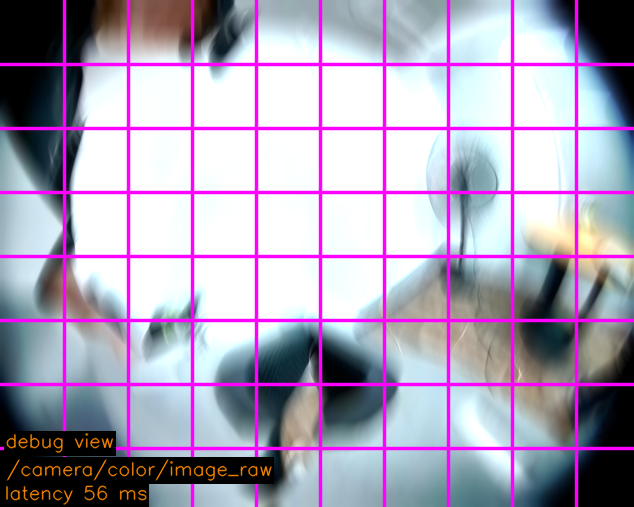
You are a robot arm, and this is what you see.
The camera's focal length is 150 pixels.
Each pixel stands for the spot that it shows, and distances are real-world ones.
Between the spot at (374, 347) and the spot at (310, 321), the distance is 15.8 in.
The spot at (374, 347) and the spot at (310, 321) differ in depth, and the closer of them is the spot at (374, 347).
